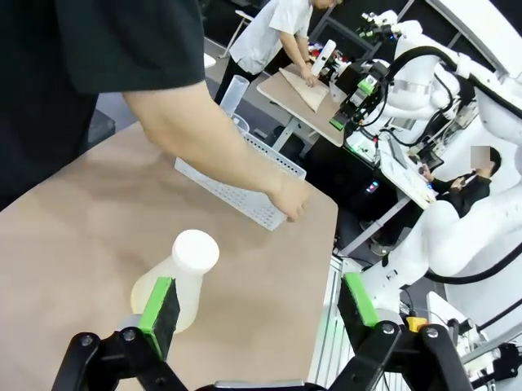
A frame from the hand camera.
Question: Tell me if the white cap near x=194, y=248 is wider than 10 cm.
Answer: no

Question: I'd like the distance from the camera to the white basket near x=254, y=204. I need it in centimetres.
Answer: Maybe 63.1 cm.

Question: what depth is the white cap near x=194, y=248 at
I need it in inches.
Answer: Its depth is about 12.4 in.

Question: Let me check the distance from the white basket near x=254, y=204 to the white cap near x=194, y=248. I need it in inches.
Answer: I'd say 12.8 in.

